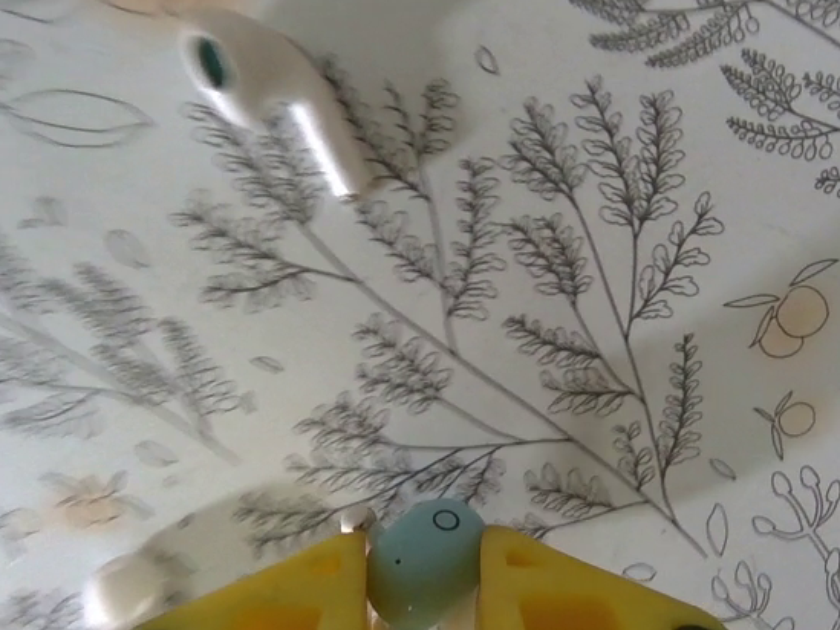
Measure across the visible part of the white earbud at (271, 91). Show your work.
True size ≈ 3.2 cm
Edges: (187, 17), (370, 179)
Size in the image = √((370 - 187)² + (179 - 17)²) = 244 px
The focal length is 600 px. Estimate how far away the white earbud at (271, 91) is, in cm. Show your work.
Depth = focal length · true size / size in the image = 600 · 3.2 / 244 = 7.9 cm
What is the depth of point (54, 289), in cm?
9.9
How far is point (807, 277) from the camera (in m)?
0.10
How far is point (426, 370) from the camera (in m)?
0.10
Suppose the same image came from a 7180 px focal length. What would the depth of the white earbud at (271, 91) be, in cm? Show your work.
Depth = focal length · true size / size in the image = 7180 · 3.2 / 244 = 94.2 cm
